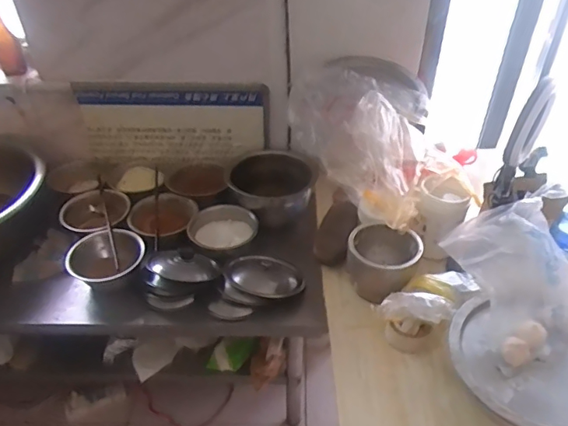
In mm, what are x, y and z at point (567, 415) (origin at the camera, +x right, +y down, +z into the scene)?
(444, 317, 702)

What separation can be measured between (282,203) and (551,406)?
0.839 metres

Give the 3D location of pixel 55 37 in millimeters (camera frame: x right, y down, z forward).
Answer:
(-571, -429, 1317)

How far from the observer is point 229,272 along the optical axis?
1210 millimetres

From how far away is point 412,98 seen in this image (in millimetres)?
1223

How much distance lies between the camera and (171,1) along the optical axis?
1236mm

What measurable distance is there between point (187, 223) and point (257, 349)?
0.407 metres

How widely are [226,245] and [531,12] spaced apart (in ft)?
3.525

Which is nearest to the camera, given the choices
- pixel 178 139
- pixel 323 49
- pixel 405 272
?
pixel 405 272

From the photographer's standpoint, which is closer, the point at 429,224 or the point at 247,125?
the point at 429,224

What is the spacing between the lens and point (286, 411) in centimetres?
152.2

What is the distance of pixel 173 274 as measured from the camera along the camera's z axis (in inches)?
46.72

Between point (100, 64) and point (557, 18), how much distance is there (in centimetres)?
129.6

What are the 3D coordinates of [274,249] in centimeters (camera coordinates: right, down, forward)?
(-2.6, 11.3, 138.7)

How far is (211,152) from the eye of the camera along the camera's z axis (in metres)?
1.552

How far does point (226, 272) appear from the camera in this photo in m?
1.209

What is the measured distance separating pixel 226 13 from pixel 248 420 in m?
1.211

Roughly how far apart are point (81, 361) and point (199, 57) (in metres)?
0.921

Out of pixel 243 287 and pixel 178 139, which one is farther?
pixel 178 139

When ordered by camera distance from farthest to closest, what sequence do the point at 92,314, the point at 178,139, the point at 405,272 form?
the point at 178,139 > the point at 92,314 > the point at 405,272

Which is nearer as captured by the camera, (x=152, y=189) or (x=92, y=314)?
(x=92, y=314)

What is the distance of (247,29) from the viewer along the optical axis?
1.308m

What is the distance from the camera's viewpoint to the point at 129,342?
1403 millimetres
